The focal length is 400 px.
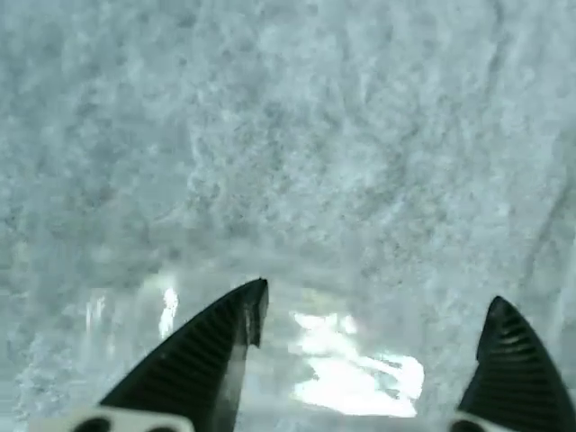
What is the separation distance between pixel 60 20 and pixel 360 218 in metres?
0.10

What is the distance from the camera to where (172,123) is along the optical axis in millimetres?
116

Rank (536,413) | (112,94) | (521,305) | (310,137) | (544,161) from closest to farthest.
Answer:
(536,413)
(112,94)
(310,137)
(544,161)
(521,305)

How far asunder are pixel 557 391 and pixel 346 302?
0.08 metres

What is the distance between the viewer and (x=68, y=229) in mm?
118

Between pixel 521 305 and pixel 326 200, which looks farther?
pixel 521 305

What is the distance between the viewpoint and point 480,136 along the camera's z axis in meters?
0.15

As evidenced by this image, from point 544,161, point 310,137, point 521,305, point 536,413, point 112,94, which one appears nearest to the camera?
point 536,413

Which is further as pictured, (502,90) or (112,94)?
(502,90)

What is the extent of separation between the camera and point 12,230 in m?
0.11

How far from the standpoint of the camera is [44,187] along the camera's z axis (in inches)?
4.42

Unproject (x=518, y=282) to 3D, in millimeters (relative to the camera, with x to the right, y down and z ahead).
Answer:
(97, 29, 179)

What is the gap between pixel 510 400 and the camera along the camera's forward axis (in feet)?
0.27

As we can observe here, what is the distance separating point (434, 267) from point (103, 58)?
134 mm

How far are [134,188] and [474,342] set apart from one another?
0.514 ft

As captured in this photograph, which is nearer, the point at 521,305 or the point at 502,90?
the point at 502,90

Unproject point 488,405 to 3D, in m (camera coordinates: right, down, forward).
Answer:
(0.037, 0.037, 0.081)

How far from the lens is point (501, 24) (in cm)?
13.7

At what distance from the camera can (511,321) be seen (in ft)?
0.33

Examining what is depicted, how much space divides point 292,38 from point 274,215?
0.179 ft

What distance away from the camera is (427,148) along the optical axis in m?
0.14

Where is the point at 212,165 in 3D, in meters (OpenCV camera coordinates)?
(-0.026, -0.016, 0.124)

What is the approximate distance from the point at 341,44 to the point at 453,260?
0.311ft
